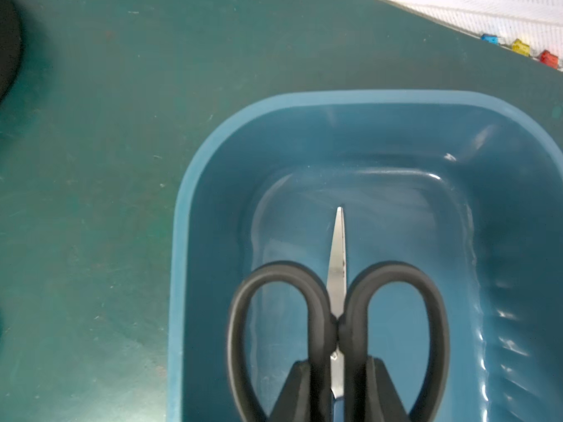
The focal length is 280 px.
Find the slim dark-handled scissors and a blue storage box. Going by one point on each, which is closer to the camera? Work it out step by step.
Slim dark-handled scissors: at (354, 408), depth ≈ 8.6 cm
Blue storage box: at (448, 177), depth ≈ 17.8 cm
Compare the depths: 8.6 < 17.8
Answer: slim dark-handled scissors
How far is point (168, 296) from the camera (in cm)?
17.0
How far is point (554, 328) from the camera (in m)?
0.125
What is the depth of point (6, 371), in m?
0.159
